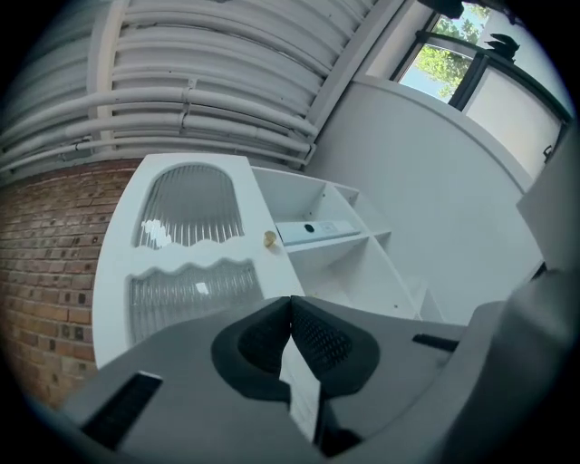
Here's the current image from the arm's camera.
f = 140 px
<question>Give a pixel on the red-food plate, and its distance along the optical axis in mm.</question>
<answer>I don't see the red-food plate anywhere in the frame.</answer>
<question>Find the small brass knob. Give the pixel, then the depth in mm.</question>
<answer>(269, 240), 231 millimetres</answer>
